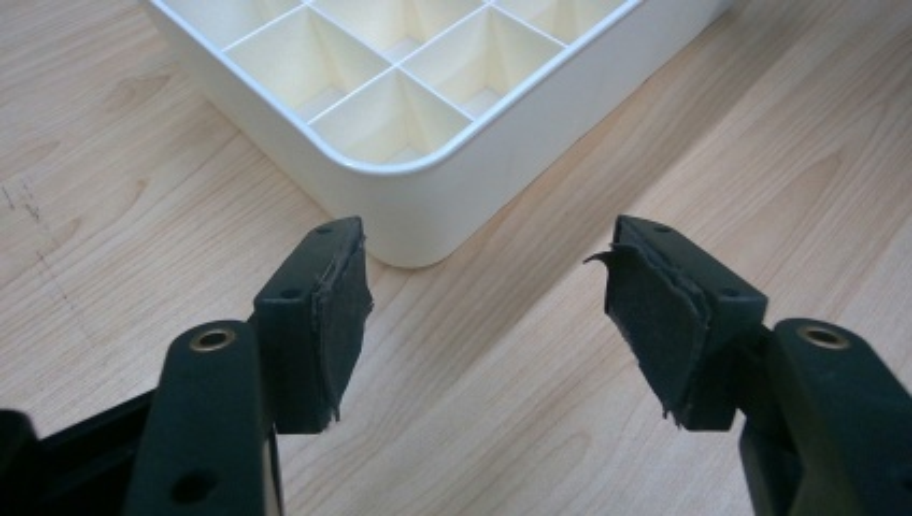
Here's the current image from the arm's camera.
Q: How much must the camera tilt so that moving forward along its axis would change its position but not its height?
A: 61°
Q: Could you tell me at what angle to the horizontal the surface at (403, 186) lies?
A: 84°
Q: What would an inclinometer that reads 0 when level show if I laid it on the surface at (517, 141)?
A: 85°
